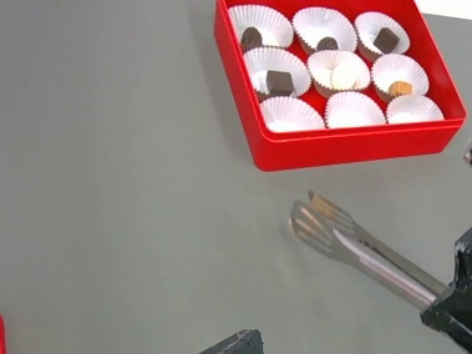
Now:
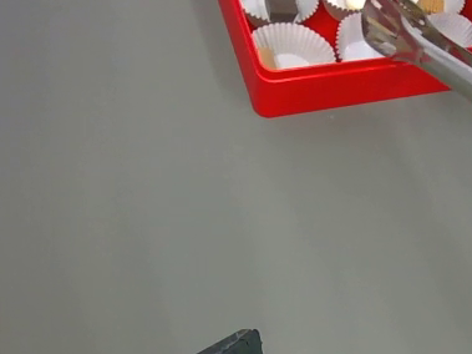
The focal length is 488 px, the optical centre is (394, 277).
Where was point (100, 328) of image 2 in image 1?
[116, 340]
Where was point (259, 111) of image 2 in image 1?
[259, 165]
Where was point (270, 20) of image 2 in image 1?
[271, 95]
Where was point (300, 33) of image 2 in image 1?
[295, 105]
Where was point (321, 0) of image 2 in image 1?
[313, 81]
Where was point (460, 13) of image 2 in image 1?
[425, 95]
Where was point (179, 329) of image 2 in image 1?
[186, 344]
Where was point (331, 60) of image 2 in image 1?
[322, 127]
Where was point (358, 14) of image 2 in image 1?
[343, 92]
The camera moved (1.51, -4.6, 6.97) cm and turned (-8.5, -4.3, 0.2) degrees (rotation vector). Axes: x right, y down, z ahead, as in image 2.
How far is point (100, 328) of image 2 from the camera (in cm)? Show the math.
In image 1: (116, 340)
Lens distortion: small
Corrected for the turn = (116, 340) rotated by (8.5, 4.3, -0.2) degrees = (165, 267)
Disparity in x = 165 - 100 = 65 px
Pixels from centre = 165 - 394 = -229 px
Depth = (focal length * move right - pixels from centre * move ahead) / disparity = (488 * 1.51 - (-229) * 6.97) / 65 = (736.88 - (-1596.13)) / 65 = 2333.01 / 65 = 35.9 cm
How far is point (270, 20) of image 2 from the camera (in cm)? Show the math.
In image 1: (271, 95)
Lens distortion: small
Corrected for the turn = (271, 95) rotated by (8.5, 4.3, -0.2) degrees = (301, 11)
Disparity in x = 301 - 270 = 31 px
Pixels from centre = 301 - 394 = -93 px
Depth = (focal length * move right - pixels from centre * move ahead) / disparity = (488 * 1.51 - (-93) * 6.97) / 31 = (736.88 - (-648.21)) / 31 = 1385.09 / 31 = 44.7 cm
